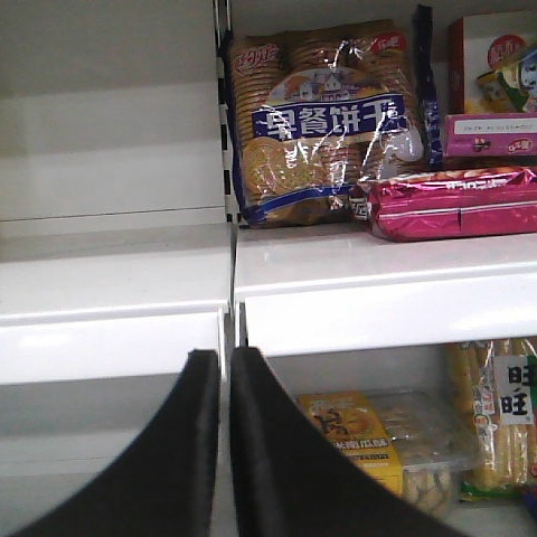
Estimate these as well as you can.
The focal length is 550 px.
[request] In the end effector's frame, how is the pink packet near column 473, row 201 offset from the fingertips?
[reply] Right 16.0 cm, down 2.6 cm, forward 23.6 cm.
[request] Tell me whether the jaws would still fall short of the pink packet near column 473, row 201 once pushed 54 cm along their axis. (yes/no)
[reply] No.
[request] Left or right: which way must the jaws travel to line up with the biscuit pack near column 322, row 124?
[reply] Right.
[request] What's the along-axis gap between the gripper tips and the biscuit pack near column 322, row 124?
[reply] 41.6 cm.
